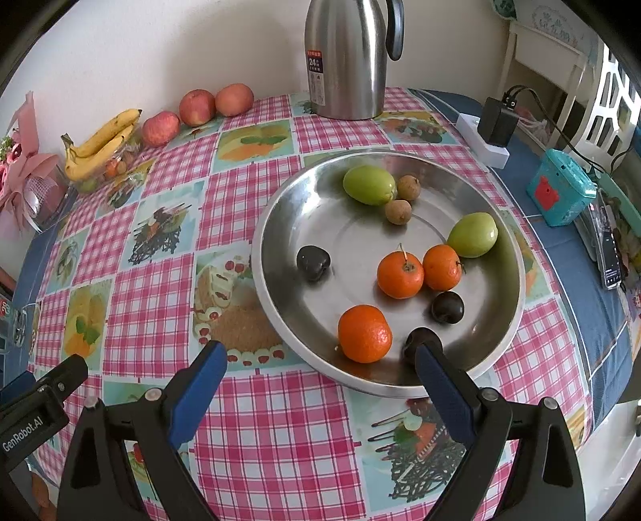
On the screen, to get to the steel bowl located at (310, 210), which vertical direction does the orange located at (363, 330) need to take?

up

If the robot picked up the steel bowl located at (310, 210) and set it down at the orange located at (363, 330), would the object move farther from the camera or closer to the camera?

closer

Left or right: which way does the black adapter travel to reach the steel bowl located at (310, 210) in this shot?

left

With an aperture of 0.05 metres, is the gripper too narrow for the orange located at (363, 330)?

no

